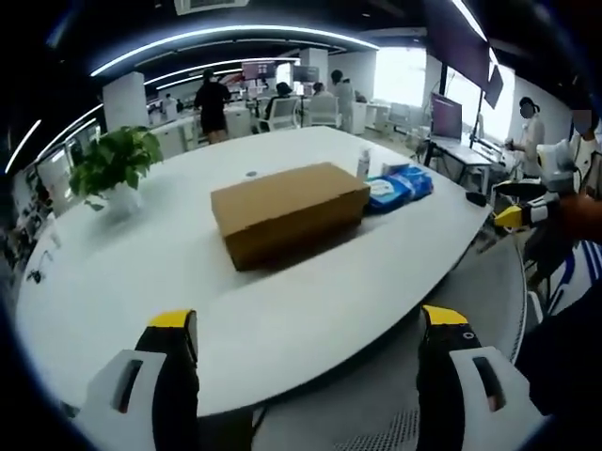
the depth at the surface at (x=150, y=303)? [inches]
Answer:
Roughly 10.2 inches.
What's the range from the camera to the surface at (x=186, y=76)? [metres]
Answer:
I'd estimate 3.843 metres.
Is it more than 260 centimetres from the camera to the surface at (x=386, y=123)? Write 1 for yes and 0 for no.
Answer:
1
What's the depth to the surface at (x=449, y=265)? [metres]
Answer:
The depth is 0.338 metres.
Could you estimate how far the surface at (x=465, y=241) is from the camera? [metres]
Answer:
I'd estimate 0.392 metres.
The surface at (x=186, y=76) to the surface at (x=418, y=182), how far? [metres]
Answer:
Looks like 6.727 metres.
